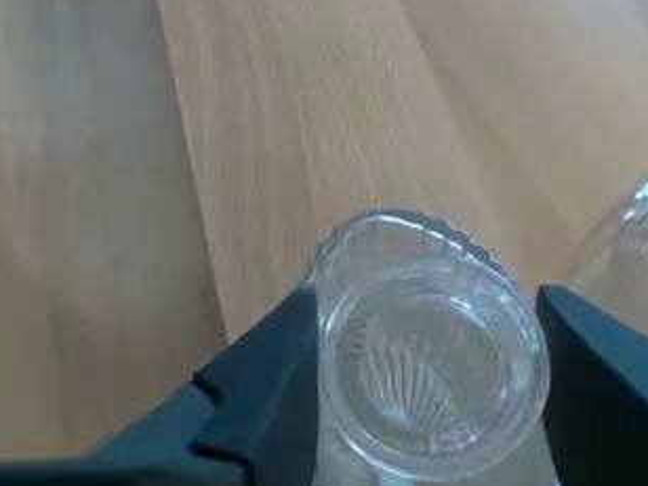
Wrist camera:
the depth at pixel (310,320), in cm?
9.4 centimeters
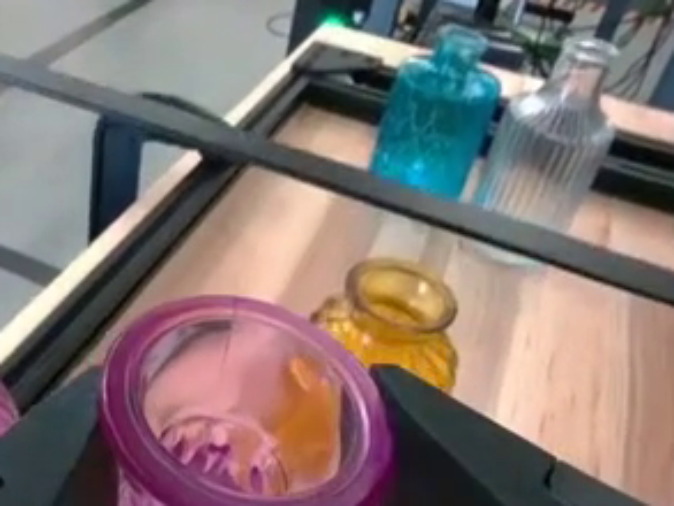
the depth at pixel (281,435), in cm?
10.6 centimeters
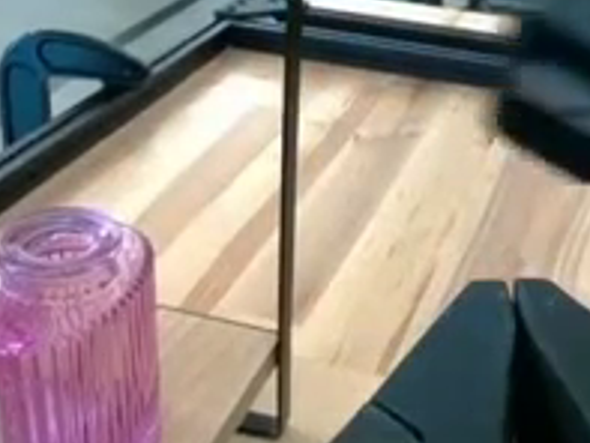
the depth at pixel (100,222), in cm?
29.2 centimeters
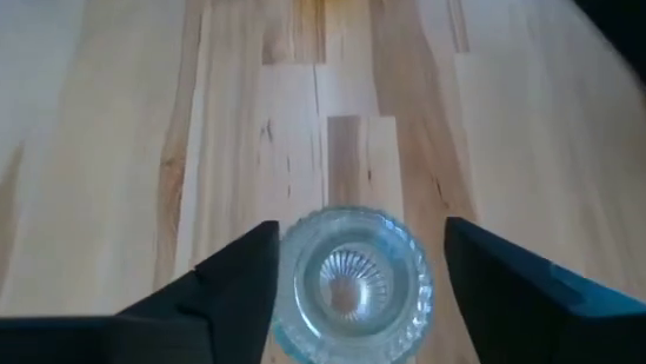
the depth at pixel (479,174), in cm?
23.3 centimeters
